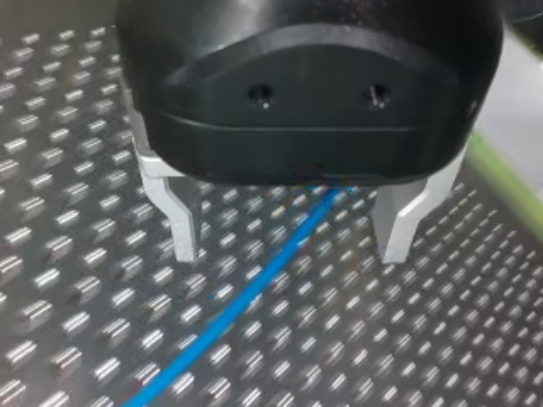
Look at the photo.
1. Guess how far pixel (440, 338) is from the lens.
The camera's distance to pixel (440, 338) comes out to 27.2 cm.
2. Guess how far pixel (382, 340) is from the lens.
The camera's distance to pixel (382, 340) comes out to 25.0 cm.
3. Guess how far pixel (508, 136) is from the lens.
The camera's distance to pixel (508, 136) comes out to 51.2 cm.
